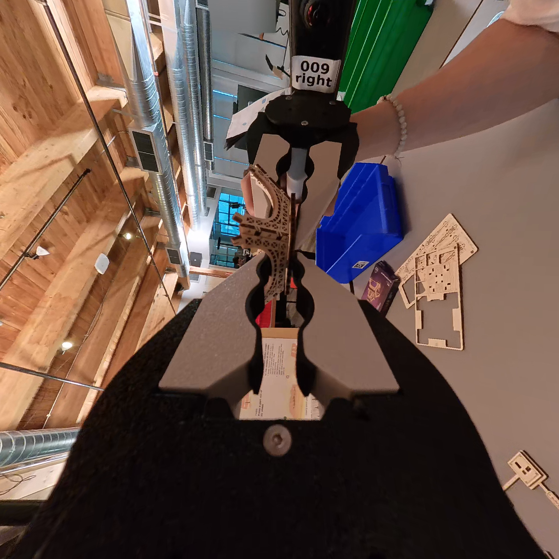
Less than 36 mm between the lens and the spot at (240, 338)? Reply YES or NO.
NO
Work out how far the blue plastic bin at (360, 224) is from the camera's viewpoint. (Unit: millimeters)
718
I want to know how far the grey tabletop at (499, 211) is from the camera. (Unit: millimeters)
321
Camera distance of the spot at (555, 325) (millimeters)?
248
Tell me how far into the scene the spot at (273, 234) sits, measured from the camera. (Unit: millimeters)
114
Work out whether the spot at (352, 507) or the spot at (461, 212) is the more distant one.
spot at (461, 212)
